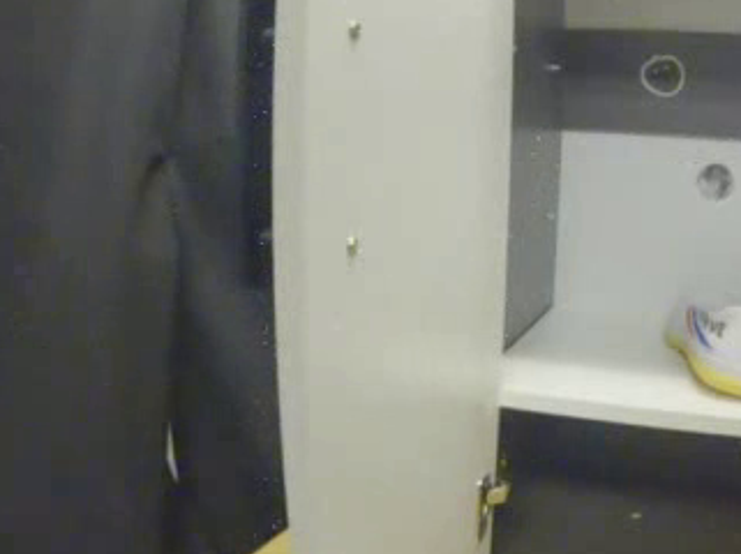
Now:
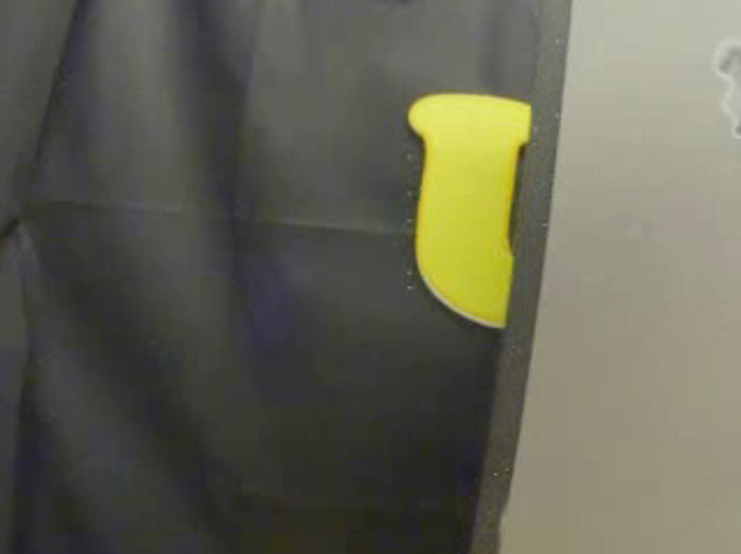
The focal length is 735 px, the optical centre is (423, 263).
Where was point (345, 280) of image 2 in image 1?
hidden
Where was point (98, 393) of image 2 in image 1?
[244, 300]
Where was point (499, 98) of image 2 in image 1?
hidden
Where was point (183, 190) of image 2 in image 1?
hidden
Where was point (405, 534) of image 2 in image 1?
hidden
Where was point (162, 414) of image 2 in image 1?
hidden
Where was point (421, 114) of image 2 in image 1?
hidden
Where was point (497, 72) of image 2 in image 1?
out of view
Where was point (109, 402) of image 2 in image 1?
[254, 307]
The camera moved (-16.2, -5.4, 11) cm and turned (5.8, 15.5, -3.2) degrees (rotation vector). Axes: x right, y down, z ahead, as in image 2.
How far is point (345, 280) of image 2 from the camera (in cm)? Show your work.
In image 1: hidden, so can't triangulate
Estimated depth ≈ 100.4 cm
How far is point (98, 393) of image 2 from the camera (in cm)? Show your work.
In image 1: (244, 300)
Lens distortion: too large to triangulate
Estimated depth ≈ 102.8 cm
